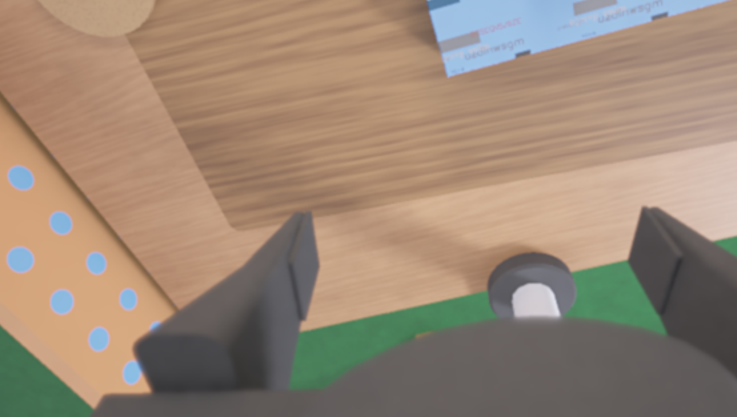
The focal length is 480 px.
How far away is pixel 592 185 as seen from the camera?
42.3cm

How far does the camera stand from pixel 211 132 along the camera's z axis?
1.442 feet

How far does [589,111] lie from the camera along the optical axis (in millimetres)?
383

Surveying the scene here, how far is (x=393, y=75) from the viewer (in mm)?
388

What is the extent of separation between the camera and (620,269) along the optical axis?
62.02 inches

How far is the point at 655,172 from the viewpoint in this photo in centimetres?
40.8

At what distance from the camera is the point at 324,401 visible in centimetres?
5.6

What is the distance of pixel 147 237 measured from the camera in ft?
1.704

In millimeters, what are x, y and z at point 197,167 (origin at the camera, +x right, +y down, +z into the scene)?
(-153, -39, 462)

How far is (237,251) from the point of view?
51.7 centimetres
